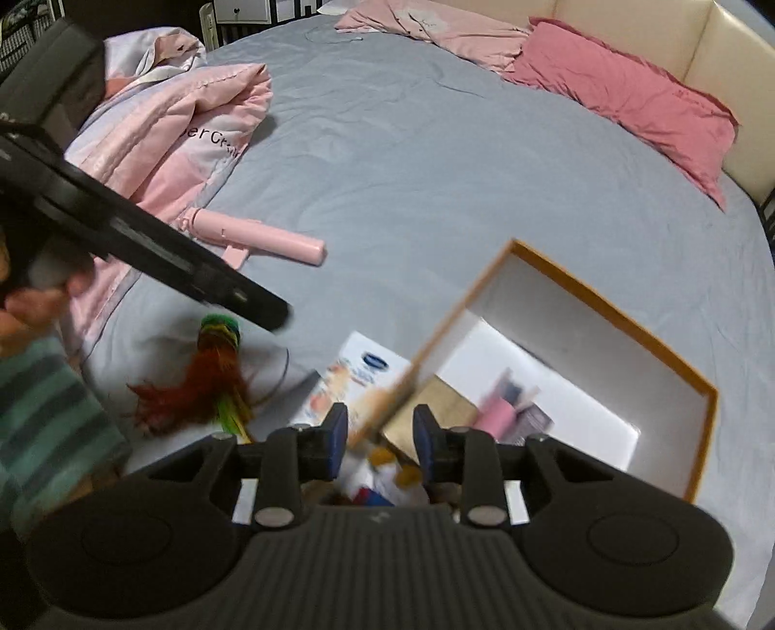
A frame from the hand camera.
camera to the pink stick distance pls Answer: Around 40.2 cm
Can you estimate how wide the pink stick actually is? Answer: Around 3.5 cm
